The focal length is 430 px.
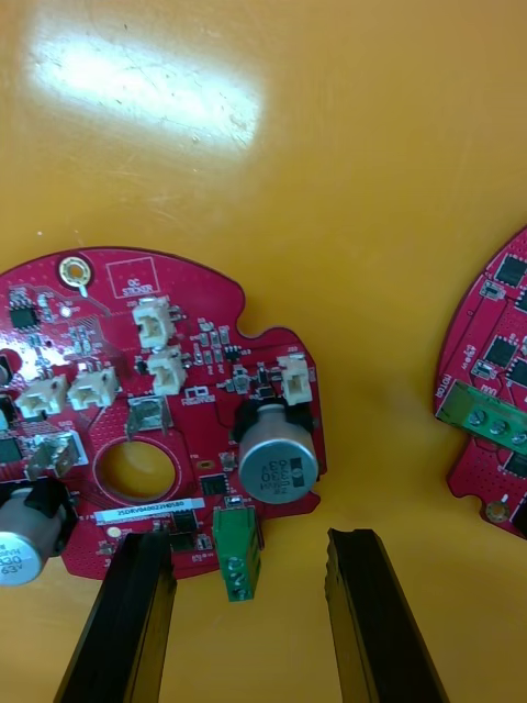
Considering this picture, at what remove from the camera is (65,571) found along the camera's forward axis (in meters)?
0.118

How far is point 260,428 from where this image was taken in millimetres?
89

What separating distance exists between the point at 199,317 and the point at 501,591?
114mm

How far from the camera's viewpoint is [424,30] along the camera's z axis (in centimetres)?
9.1

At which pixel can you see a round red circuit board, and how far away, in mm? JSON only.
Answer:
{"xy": [153, 405], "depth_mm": 97}

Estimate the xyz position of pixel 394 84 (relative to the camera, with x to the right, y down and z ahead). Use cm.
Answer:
(3.1, -5.6, 9.3)

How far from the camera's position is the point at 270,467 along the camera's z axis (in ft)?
0.285

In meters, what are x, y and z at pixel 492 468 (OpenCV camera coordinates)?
(0.059, 0.032, 0.106)

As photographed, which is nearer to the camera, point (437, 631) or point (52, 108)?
point (52, 108)

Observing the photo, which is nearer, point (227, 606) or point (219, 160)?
point (219, 160)

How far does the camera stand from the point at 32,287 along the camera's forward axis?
0.088 m

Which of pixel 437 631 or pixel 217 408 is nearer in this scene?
pixel 217 408

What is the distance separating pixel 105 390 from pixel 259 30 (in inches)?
3.26

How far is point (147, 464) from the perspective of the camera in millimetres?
111

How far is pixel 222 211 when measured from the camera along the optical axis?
9.8 cm

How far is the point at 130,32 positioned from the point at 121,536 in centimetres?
11.8

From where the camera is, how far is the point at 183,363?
0.093m

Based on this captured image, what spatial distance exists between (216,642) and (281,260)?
10.9cm
